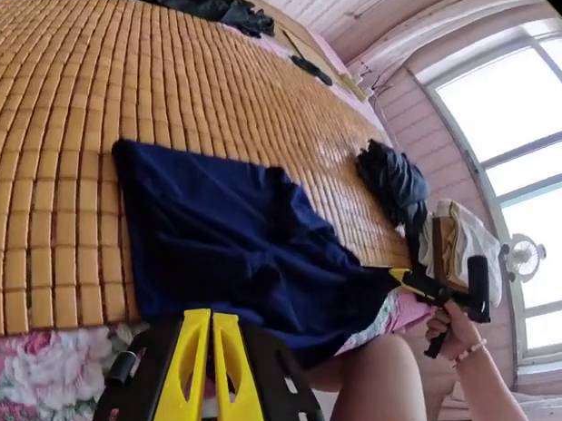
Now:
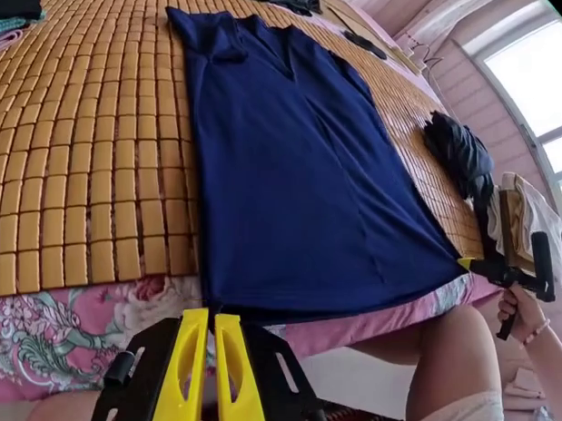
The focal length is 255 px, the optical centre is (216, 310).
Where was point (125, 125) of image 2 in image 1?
[29, 162]
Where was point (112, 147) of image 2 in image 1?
[11, 187]
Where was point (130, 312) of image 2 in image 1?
[18, 366]
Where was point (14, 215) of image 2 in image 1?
out of view
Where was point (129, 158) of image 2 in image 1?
[27, 200]
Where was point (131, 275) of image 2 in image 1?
[18, 329]
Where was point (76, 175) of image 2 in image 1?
out of view
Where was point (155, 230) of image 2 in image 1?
[43, 282]
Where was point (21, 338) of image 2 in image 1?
out of view
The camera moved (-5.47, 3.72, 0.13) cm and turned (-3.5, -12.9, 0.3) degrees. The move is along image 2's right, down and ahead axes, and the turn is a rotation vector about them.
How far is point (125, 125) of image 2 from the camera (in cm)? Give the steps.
In image 1: (29, 162)
Lens distortion: too large to triangulate
Estimated depth ≈ 23.9 cm
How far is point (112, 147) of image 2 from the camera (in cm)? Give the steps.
In image 1: (11, 187)
Lens distortion: too large to triangulate
Estimated depth ≈ 23.4 cm
